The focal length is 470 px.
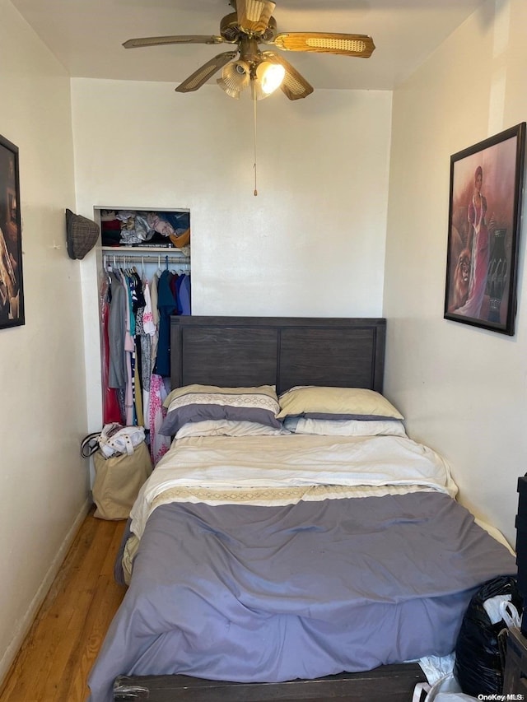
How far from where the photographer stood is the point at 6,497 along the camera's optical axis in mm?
1970

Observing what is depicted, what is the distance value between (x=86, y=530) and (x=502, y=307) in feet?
9.00

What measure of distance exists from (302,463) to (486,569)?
952mm

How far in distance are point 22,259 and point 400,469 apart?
2.03 metres

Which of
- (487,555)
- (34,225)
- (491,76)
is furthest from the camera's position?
(34,225)

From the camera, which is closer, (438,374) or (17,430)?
(17,430)

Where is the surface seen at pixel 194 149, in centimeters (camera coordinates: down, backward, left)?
(-132, -309, 45)

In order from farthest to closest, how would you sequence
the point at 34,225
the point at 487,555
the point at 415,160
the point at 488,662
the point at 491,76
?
the point at 415,160
the point at 34,225
the point at 491,76
the point at 487,555
the point at 488,662

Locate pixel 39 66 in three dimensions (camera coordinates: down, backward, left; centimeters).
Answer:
(-145, -239, 114)

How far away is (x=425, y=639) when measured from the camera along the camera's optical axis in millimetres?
1493

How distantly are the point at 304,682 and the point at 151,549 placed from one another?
643 millimetres

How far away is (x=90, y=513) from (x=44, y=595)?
870 mm

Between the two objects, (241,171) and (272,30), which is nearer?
(272,30)

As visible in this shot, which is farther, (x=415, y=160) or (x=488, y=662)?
(x=415, y=160)

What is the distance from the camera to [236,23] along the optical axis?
1.88 meters

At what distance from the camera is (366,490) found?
2.15 meters

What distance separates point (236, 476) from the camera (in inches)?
86.4

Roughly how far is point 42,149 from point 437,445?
257 cm

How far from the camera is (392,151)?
3148 millimetres

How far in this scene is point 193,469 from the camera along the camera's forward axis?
223 cm

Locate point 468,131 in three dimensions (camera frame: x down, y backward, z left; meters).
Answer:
(-1.01, -2.16, -0.94)

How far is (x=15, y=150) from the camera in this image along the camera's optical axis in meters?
2.03

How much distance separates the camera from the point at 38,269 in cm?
237
